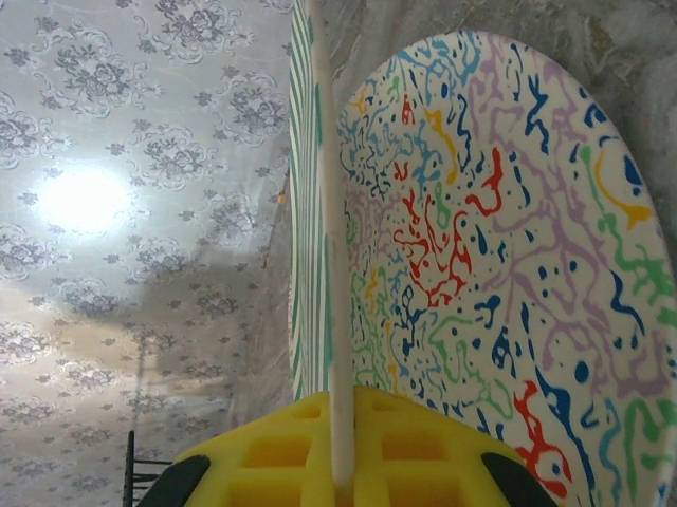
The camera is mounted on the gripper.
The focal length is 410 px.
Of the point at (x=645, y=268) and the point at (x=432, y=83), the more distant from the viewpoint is the point at (x=432, y=83).
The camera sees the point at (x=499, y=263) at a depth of 0.148 metres.
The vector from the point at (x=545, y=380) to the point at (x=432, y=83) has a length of 0.130 metres.
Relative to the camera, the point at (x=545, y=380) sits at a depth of 0.128 metres.
